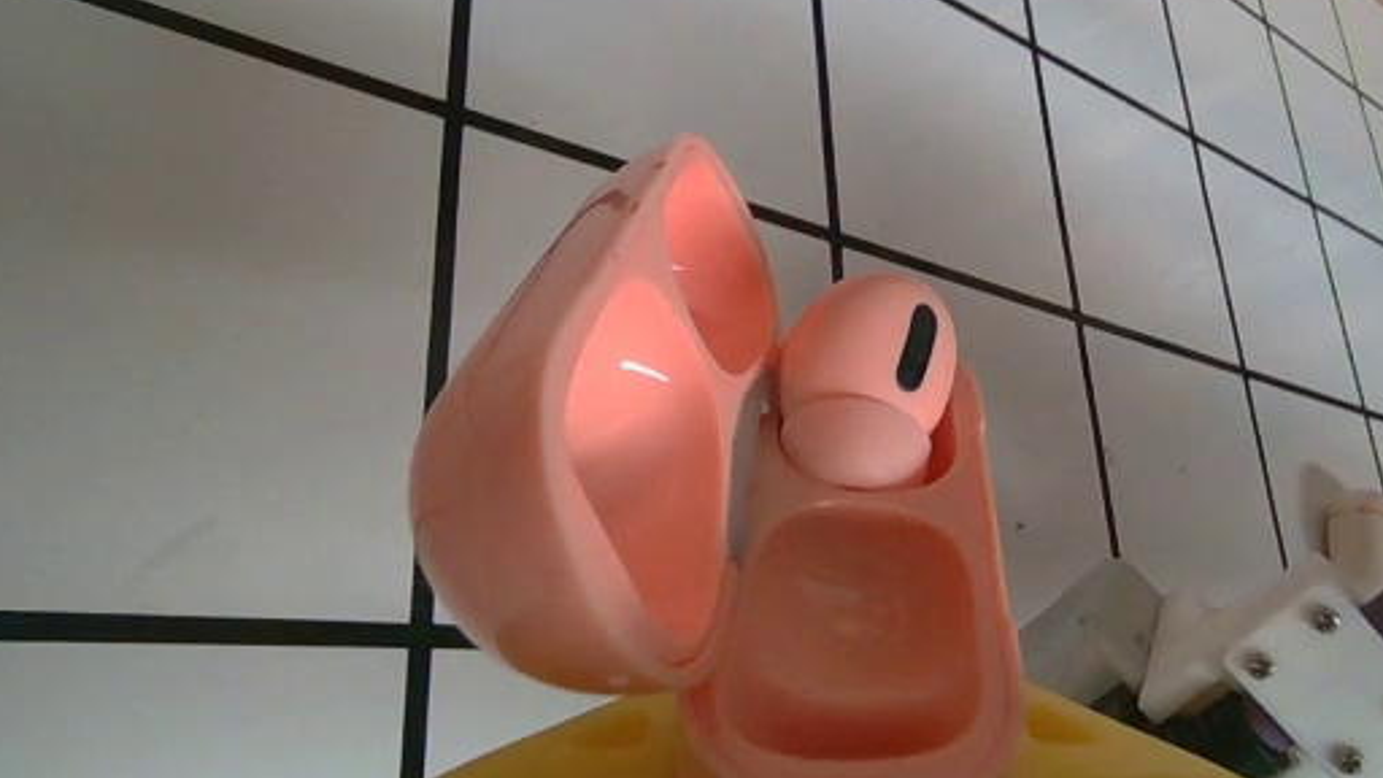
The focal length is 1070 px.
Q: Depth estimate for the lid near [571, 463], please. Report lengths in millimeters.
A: Somewhere near 60 millimeters.
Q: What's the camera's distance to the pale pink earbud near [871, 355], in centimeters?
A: It's about 8.7 centimeters away.
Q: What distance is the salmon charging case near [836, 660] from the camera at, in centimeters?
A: I'd estimate 7.0 centimeters.
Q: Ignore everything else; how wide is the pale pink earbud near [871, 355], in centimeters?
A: Best guess: 1.5 centimeters.
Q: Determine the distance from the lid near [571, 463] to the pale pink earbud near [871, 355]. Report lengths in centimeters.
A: Roughly 3.3 centimeters in a straight line.
